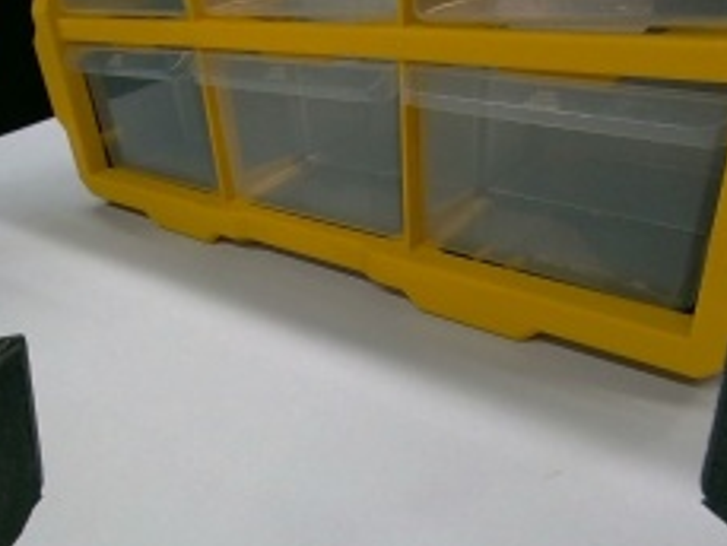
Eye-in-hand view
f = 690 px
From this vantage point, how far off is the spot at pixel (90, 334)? roughly 32 cm
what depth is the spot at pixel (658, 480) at roughly 22 cm
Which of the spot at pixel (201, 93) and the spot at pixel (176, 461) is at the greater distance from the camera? the spot at pixel (201, 93)
